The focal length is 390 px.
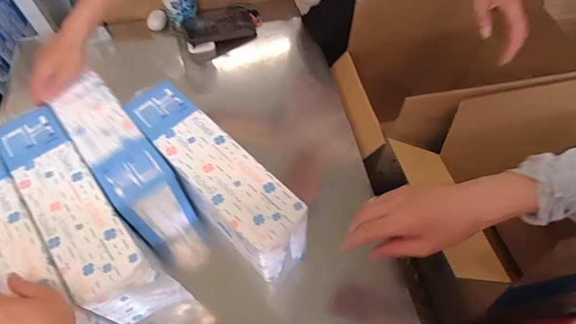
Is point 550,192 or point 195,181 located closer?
point 550,192

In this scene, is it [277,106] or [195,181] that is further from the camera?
[277,106]

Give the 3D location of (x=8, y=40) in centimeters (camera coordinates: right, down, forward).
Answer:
(-95.2, -41.2, 130.8)

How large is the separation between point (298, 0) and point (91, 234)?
2.118 feet

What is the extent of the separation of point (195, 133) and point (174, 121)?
0.04 m

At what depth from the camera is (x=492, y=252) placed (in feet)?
1.86

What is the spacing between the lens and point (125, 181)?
0.54 metres

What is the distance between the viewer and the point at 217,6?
0.97 metres

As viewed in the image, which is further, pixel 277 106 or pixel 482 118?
pixel 277 106

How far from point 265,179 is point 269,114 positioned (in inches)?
22.45

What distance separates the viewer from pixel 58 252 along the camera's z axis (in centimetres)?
48.4

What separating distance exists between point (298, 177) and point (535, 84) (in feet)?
2.21

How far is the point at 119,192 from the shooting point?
0.53 metres

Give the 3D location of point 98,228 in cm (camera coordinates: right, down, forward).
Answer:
(-24.7, 8.7, 49.9)

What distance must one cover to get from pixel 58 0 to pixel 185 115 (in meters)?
1.24

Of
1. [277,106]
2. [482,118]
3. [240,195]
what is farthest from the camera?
[277,106]

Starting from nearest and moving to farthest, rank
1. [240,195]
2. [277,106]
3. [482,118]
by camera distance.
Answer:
[240,195], [482,118], [277,106]

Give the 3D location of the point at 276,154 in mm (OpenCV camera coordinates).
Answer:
(-34, -23, 1141)

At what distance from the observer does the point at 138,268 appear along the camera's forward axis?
47.5cm

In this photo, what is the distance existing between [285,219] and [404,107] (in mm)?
302

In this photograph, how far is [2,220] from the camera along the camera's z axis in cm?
50.4

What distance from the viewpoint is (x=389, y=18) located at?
847 mm

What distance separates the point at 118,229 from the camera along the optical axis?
500 millimetres
